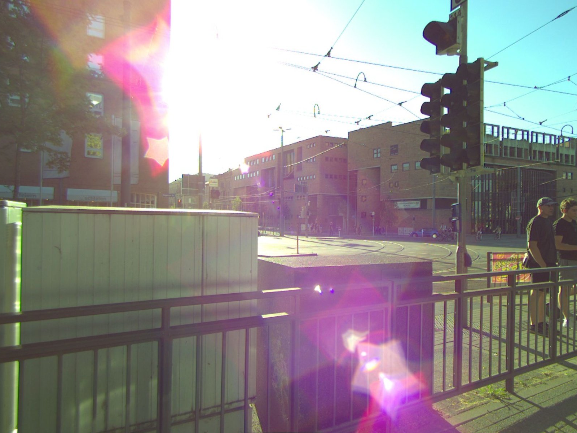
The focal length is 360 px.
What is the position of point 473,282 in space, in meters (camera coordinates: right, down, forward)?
(4.93, 1.69, 9.47)

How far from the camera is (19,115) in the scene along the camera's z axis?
39.9ft

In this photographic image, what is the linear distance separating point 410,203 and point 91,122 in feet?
199

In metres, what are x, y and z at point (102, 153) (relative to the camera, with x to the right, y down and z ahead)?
(-13.34, -4.36, 25.45)

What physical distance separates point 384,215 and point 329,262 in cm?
5081

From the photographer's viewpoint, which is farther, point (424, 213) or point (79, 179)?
point (424, 213)

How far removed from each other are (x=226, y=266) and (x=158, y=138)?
60.3 ft

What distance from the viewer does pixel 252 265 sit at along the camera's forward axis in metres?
12.8

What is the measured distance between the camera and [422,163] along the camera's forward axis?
5.38 metres

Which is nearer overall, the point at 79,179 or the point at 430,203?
the point at 79,179

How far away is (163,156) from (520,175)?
65.3 m

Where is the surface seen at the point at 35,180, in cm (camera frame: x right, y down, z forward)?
(-1675, -229, 2344)

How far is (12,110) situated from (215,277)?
8576mm

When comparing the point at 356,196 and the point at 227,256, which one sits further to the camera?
the point at 356,196

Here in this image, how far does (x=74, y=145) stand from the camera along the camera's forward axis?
24.6 meters

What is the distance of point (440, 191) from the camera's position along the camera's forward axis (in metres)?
62.3

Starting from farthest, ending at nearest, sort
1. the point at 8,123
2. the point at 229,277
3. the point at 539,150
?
the point at 539,150 > the point at 8,123 > the point at 229,277

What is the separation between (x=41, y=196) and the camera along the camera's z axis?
23.3 m

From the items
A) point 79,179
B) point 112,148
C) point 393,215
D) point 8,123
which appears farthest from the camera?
point 393,215

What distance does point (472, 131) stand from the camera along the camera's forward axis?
4537mm

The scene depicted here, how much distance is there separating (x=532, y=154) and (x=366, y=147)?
33415 millimetres

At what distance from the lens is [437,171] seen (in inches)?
209

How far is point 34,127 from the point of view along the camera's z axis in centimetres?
1086
